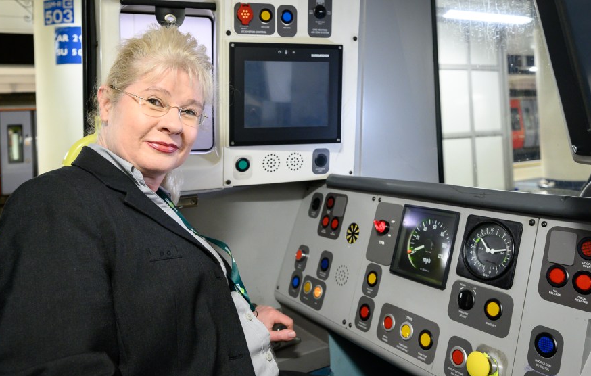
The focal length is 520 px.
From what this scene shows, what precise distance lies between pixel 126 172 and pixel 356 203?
105cm

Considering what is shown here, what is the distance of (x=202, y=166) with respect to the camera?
6.58 ft

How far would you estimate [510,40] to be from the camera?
222 cm

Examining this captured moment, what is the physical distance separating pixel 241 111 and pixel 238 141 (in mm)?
116

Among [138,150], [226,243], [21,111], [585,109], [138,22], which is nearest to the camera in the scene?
[585,109]

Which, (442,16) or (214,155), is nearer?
(214,155)

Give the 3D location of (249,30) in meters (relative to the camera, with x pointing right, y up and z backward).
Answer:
(-0.18, 0.60, -2.01)

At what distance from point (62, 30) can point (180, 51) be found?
169 centimetres

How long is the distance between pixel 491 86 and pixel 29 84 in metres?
5.59

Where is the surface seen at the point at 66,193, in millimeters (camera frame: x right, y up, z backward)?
(-474, -12, -1075)

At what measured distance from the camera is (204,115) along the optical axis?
145 cm

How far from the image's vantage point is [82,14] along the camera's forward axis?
6.08 ft

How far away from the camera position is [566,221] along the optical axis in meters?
1.36

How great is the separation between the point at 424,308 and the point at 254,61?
1104 mm

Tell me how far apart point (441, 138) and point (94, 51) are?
60.9 inches

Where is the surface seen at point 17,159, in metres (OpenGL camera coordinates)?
(-3.87, 0.40, -7.23)

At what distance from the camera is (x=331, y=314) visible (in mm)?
1985

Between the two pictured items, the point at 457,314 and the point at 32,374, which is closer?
the point at 32,374

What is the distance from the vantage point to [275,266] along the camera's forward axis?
2361 mm

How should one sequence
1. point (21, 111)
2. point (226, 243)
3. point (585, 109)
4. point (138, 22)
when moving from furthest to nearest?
point (21, 111) > point (226, 243) > point (138, 22) > point (585, 109)

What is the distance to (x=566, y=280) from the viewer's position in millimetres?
1320

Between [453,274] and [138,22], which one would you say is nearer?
[453,274]

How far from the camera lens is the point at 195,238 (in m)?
1.24
